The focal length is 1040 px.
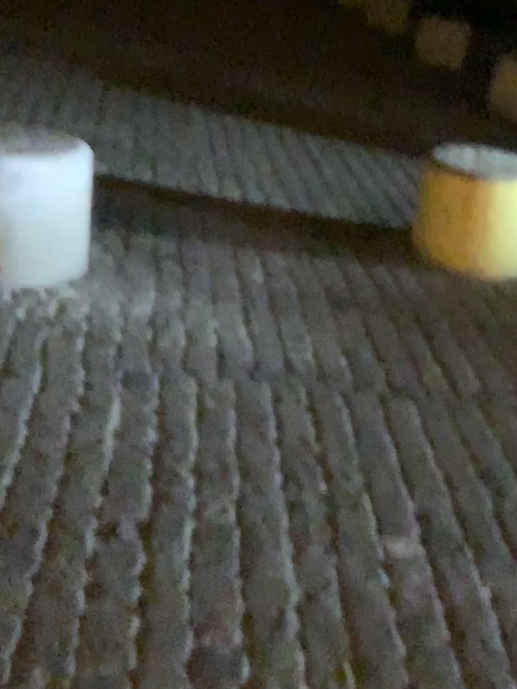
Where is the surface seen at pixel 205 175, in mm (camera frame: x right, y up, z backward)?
(-246, 789, -4869)

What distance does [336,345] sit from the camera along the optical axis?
3.43 meters

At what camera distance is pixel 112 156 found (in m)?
4.93

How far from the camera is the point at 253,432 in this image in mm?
2797

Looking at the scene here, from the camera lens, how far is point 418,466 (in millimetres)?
2727

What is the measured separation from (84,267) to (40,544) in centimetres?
160

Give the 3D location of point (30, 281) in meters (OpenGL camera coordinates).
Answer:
(-0.74, 0.20, -3.46)

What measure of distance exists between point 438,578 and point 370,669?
368 mm

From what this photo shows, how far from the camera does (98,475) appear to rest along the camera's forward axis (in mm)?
2489

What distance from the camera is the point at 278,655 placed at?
6.48ft

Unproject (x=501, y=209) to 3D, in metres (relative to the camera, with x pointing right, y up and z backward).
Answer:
(0.95, 0.53, -4.02)

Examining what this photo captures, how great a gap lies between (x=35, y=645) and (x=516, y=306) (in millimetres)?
2556

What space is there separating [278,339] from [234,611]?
1431 millimetres

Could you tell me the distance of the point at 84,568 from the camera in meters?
2.16

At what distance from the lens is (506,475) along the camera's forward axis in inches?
108

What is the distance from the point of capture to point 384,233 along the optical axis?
4.53 m
